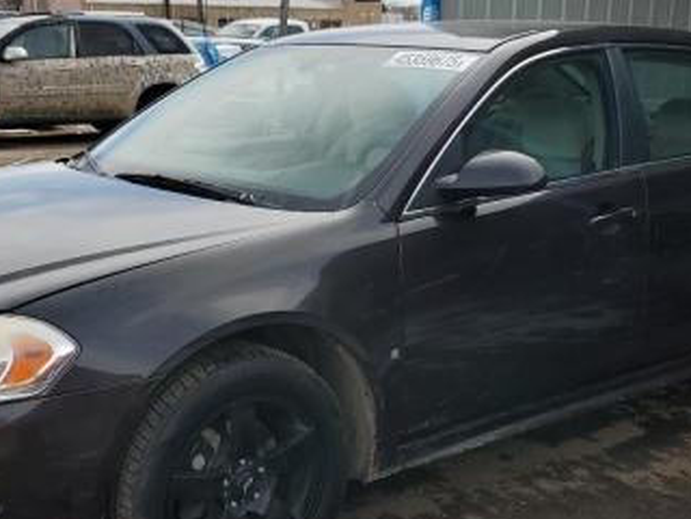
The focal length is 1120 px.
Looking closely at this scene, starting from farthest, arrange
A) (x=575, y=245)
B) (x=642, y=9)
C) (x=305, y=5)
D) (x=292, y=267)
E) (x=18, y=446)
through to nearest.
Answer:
(x=305, y=5)
(x=642, y=9)
(x=575, y=245)
(x=292, y=267)
(x=18, y=446)

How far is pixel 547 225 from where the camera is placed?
11.9ft

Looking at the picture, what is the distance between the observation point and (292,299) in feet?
9.74

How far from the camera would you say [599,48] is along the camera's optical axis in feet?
13.2

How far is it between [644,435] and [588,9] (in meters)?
6.62

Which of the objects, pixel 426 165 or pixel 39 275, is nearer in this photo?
pixel 39 275

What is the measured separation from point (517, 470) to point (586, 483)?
246 mm

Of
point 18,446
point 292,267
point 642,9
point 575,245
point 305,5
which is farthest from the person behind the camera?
point 305,5

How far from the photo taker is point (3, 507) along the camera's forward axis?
255 cm

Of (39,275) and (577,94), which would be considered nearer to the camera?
(39,275)

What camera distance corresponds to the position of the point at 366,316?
314 centimetres

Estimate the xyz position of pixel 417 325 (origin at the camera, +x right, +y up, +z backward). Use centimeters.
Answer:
(21, -19, -327)

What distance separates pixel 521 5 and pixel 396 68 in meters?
6.11

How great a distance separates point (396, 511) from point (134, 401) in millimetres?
1308

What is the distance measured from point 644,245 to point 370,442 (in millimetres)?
1342

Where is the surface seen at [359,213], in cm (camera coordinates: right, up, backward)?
(4, 13, -321)

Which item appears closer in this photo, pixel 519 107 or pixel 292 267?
pixel 292 267

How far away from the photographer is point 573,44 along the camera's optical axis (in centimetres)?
395

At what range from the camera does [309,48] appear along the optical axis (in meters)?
4.19

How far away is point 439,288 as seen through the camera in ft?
10.9

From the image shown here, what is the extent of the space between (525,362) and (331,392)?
2.63 feet

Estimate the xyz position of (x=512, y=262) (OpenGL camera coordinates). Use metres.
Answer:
(0.52, -0.01, -3.52)
